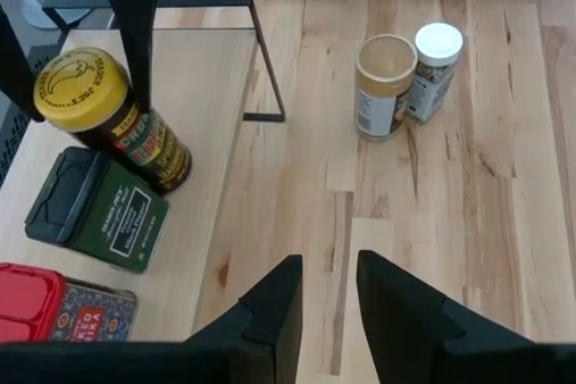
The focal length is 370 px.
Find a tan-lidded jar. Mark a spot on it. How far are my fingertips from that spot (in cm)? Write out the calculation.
Where the fingertips would meet: at (331, 272), depth ≈ 11.0 cm
Tan-lidded jar: at (386, 63), depth ≈ 35.3 cm
Ahead = object depth - fingertip depth = 35.3 - 11.0 = 24.3 cm
Right of the fingertips ≈ 7.6 cm
Down from the fingertips ≈ -15.9 cm
Straight-line distance = sqrt(ahead^2 + right^2 + down^2) = sqrt(24.3^2 + 7.6^2 + (-15.9)^2) = 30.0 cm
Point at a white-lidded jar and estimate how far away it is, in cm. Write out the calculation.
Location: (439, 38)
Opposite edges: (430, 116), (441, 22)
Size in pixels = sqrt((441 - 430)^2 + (116 - 22)^2) = 95 px
Real size ≈ 10.0 cm
Distance = focal length * real size / size in pixels = 370 * 10.0 / 95 = 38.9 cm
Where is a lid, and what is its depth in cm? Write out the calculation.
Location: (81, 84)
Opposite edges: (49, 119), (112, 56)
Size in pixels = sqrt((112 - 49)^2 + (119 - 56)^2) = 89 px
Real size ≈ 4.7 cm
Distance = focal length * real size / size in pixels = 370 * 4.7 / 89 = 19.5 cm
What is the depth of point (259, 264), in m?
0.409
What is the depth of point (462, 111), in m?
0.446
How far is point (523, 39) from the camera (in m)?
0.473
